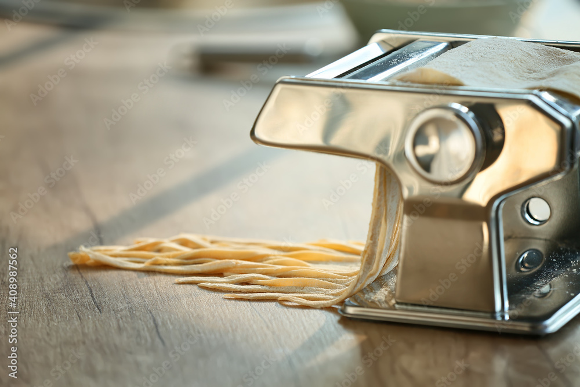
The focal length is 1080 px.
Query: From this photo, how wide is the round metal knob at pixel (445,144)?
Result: It measures about 3.8 cm.
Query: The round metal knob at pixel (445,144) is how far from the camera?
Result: The round metal knob at pixel (445,144) sits about 51.3 cm away.
